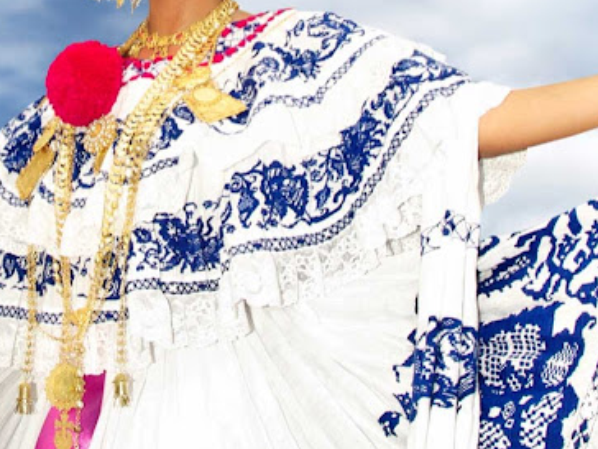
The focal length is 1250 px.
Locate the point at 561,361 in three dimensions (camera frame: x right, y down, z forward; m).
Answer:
(0.53, 0.27, 2.58)

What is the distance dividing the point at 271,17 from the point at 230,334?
883mm

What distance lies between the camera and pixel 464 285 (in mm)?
2537

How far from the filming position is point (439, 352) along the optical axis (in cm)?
253

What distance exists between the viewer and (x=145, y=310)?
286cm

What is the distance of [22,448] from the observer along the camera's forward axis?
3.14m

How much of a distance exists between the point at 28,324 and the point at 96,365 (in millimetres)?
245

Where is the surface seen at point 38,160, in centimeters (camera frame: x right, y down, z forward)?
(-67, -16, 316)

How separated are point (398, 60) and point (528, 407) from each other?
0.83 meters

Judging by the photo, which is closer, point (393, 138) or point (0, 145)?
point (393, 138)

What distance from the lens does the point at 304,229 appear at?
280 cm

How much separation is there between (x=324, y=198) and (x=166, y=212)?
0.38m

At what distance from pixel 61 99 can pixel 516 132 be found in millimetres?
1126

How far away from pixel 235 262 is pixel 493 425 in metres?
0.65

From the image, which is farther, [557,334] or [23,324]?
[23,324]

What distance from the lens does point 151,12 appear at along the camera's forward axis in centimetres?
342

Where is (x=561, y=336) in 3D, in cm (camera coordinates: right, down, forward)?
(53, 23, 260)

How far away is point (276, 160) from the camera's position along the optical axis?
286 cm

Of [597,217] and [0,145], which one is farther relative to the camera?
[0,145]

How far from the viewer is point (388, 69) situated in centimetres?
286

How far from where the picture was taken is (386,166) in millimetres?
2771
